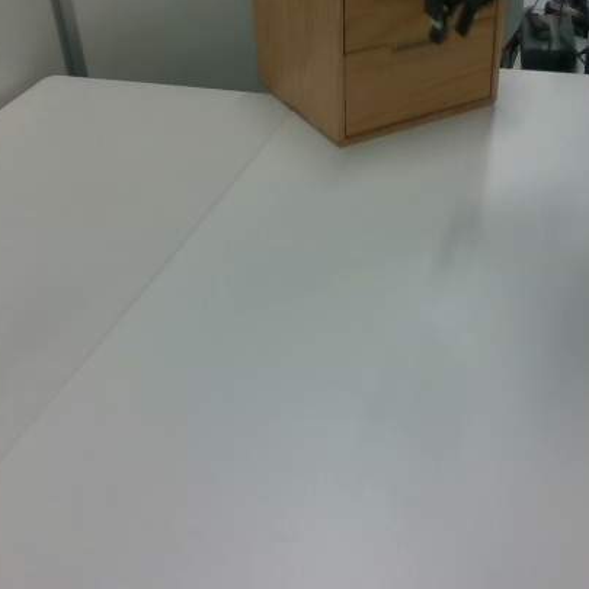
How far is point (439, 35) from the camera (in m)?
1.25
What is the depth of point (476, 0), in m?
1.24
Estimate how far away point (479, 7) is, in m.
1.26
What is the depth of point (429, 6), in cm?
122.2
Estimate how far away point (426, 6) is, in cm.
121.8
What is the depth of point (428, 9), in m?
1.22
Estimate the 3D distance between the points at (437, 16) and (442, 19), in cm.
1.9
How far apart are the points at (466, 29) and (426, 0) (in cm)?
10.2
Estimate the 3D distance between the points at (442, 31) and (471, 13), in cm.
5.6
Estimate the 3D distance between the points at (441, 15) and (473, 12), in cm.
7.4
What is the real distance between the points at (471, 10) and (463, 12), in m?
0.02
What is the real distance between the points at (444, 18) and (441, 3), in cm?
3.1
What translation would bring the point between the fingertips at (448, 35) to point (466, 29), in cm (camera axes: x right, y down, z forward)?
2.5, -0.8, 0.0
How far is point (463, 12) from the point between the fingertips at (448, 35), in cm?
3.8
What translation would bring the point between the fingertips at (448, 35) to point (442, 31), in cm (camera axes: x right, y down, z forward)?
-1.5, 0.4, -3.5
